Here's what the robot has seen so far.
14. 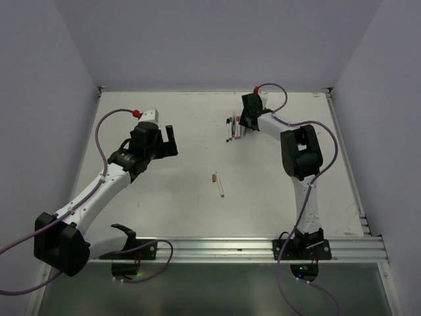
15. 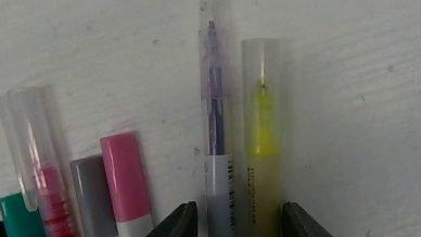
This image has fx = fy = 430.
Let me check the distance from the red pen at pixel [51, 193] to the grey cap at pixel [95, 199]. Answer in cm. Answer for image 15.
1.8
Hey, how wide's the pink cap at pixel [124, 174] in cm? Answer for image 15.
1.2
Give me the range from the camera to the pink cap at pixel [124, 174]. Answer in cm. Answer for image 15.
15.0
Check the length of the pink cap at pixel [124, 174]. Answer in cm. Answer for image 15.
3.1
